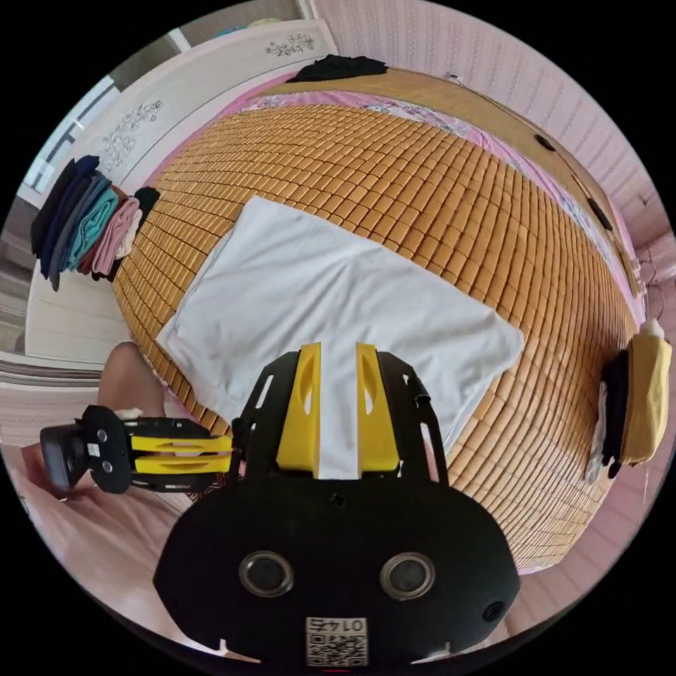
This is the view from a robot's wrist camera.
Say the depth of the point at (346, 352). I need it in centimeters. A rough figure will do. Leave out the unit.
24
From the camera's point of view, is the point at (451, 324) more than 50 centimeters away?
Nope.
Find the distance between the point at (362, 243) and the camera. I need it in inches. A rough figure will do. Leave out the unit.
10
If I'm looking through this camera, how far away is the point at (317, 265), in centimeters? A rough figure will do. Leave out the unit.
25
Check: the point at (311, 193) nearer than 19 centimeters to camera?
Nope.
